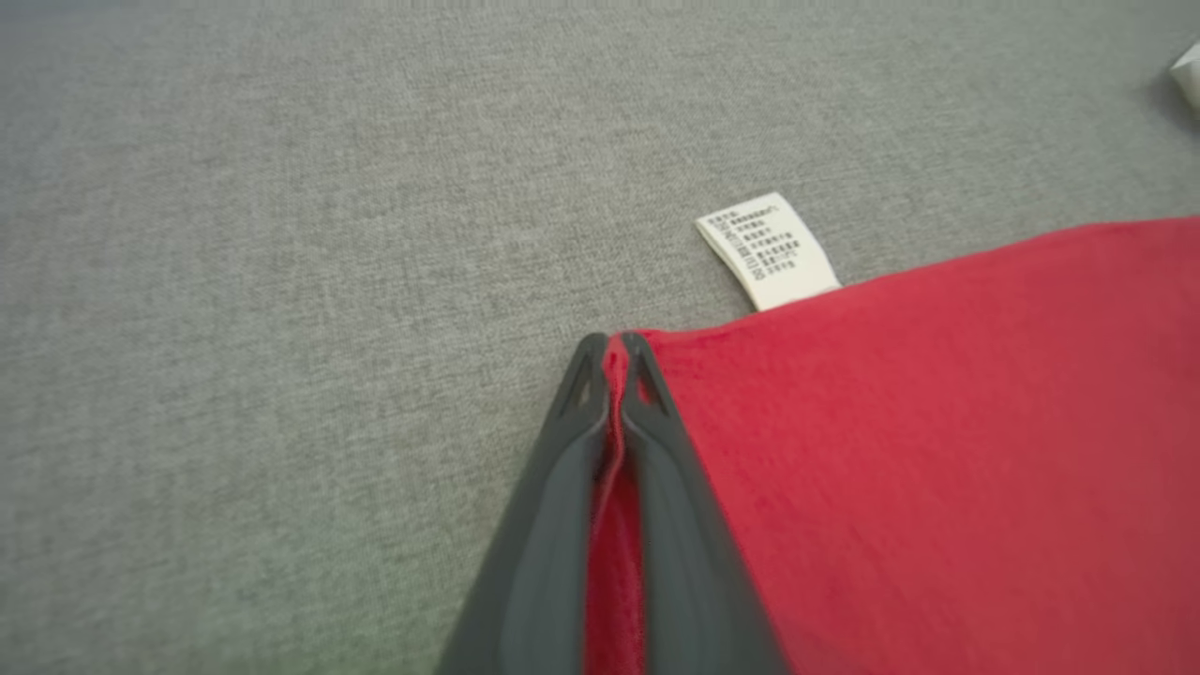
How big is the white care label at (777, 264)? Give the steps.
Physical size ≈ 2.9 cm
Edges: (736, 204), (801, 298)
Size in pixels = √((801 − 736)² + (298 − 204)²) = 114 px
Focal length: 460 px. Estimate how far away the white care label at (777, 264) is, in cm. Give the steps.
Distance from the camera = focal length × physical size ÷ size in pixels = 460 × 2.9 ÷ 114 = 11.7 cm
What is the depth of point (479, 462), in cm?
8.8
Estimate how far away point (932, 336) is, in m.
0.11
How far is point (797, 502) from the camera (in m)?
0.09
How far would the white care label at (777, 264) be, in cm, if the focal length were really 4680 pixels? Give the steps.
Distance from the camera = focal length × physical size ÷ size in pixels = 4680 × 2.9 ÷ 114 = 119.1 cm
